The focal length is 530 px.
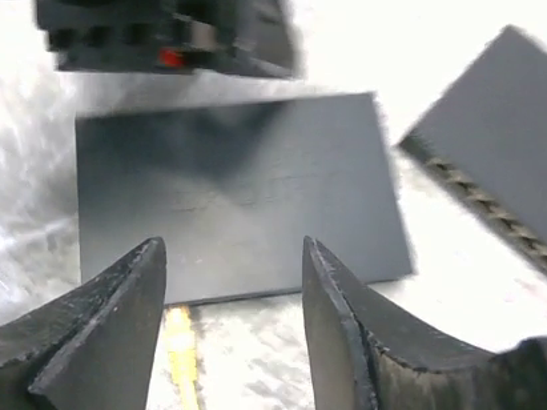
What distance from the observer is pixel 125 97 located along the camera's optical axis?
0.955 ft

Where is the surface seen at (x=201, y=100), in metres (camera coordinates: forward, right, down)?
(0.296, -0.041, -0.060)

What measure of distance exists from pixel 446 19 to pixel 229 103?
153mm

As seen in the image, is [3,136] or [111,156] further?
[3,136]

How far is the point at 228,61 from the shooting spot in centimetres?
18.3

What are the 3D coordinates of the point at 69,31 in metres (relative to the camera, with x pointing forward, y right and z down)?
(0.205, -0.082, -0.070)

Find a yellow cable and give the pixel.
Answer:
(186, 404)

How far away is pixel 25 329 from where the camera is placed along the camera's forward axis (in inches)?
3.31

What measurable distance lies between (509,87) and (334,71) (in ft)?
0.320

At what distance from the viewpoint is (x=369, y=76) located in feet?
1.033

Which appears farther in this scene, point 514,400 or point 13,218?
point 13,218

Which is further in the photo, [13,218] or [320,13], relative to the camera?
[320,13]

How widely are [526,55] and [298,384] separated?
22.3cm

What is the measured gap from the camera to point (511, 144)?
0.935 feet

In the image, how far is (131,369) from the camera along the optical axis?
0.111 metres

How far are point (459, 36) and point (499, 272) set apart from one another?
0.488 ft

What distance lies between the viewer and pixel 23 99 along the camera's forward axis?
0.284 meters

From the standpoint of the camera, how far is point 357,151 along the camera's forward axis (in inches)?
10.71
